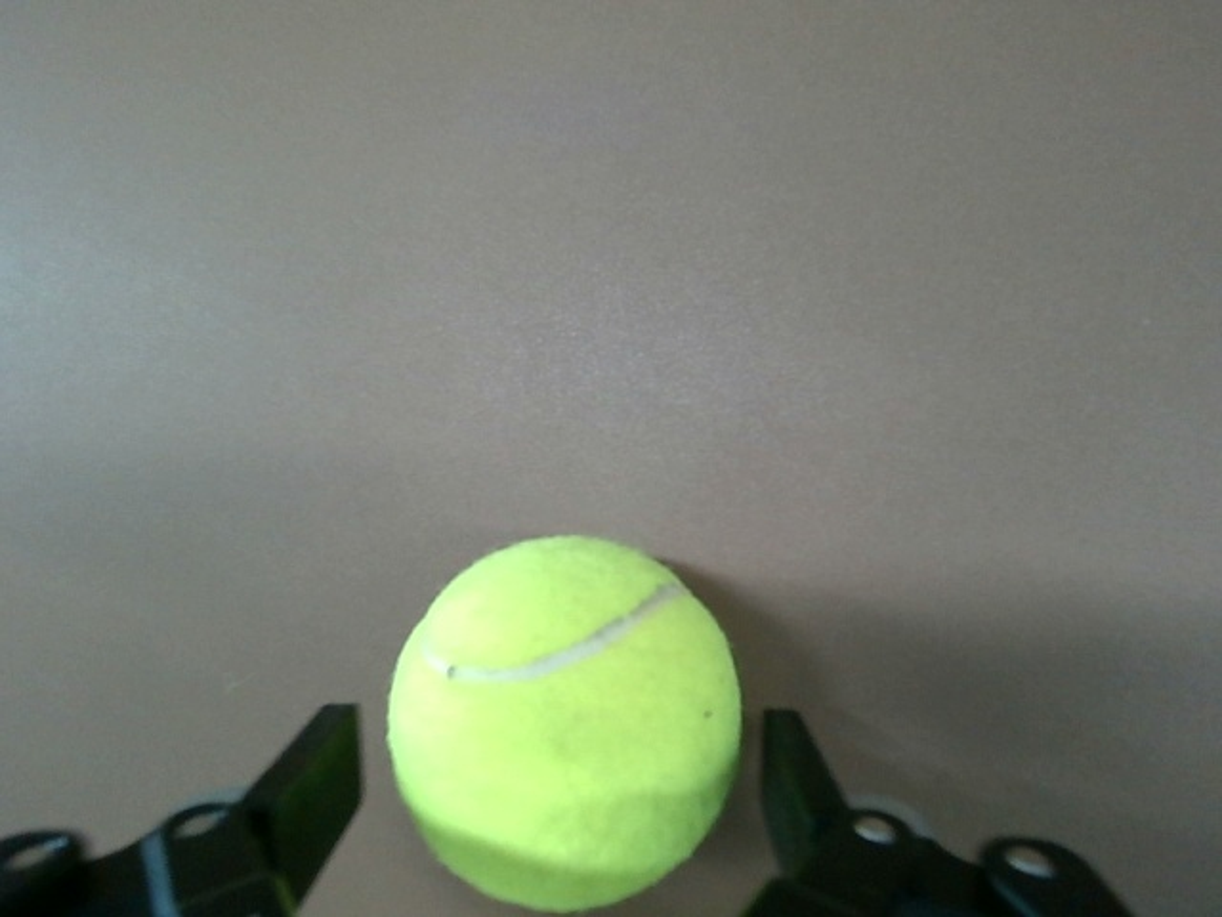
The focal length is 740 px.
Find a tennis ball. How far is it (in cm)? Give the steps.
Pixel: (566, 705)
Edge pixels: (406, 802), (725, 642)
Span in pixels = sqrt((725 - 406)^2 + (802 - 642)^2) = 357 px
Actual span: about 6.4 cm
Distance = focal length * actual span / span in pixels = 740 * 6.4 / 357 = 13.3 cm
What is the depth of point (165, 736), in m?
0.20
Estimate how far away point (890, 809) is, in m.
0.15
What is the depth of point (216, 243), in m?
0.21
